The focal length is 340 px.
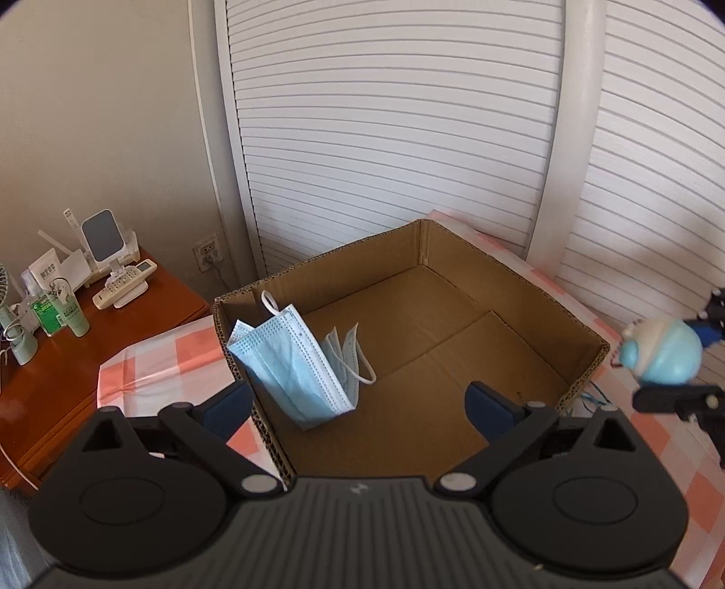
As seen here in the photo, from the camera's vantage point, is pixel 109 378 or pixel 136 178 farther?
pixel 136 178

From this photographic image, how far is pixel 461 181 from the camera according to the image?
1.599 ft

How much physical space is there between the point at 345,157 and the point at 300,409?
1.684ft

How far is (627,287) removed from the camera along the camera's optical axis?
35.8 cm

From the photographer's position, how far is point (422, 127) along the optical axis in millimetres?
470

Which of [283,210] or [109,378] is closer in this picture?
[109,378]

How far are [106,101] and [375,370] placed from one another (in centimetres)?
78.4

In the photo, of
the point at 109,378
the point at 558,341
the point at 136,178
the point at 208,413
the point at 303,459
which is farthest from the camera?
the point at 136,178

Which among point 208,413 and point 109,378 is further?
point 109,378

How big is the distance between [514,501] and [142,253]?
759 mm

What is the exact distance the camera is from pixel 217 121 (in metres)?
0.724

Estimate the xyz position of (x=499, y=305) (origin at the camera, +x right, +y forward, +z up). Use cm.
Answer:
(14.4, 32.3, -0.1)

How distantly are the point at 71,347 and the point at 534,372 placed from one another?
64.9 cm

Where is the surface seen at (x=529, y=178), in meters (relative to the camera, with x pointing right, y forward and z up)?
(0.244, 0.413, 0.180)

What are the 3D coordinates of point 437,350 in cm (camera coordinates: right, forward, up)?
(7.4, 30.6, -4.2)

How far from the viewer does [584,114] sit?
281mm

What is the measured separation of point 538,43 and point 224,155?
780 millimetres

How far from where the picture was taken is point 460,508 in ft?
0.169

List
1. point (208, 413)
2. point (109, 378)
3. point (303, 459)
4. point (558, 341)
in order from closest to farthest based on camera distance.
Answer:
point (208, 413), point (303, 459), point (558, 341), point (109, 378)

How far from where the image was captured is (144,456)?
2.38 inches

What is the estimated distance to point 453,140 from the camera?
0.453 meters

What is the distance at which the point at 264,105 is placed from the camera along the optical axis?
25.18 inches

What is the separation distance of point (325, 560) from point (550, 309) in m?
0.285
